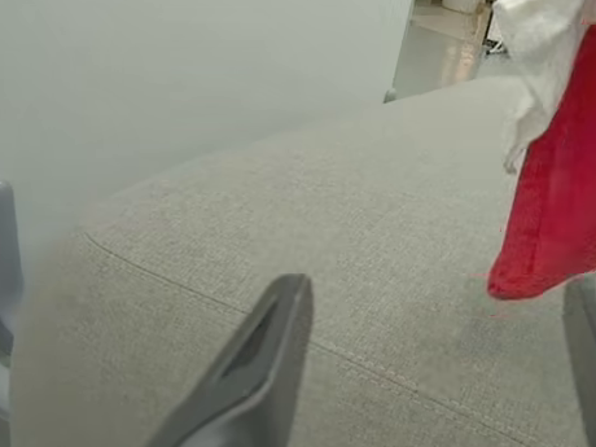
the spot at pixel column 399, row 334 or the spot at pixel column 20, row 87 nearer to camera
spot at pixel column 399, row 334
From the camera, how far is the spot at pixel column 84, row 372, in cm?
42.2
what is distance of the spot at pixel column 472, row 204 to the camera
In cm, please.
49.1
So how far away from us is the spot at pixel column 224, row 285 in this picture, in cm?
39.8
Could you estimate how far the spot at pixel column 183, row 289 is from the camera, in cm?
40.3
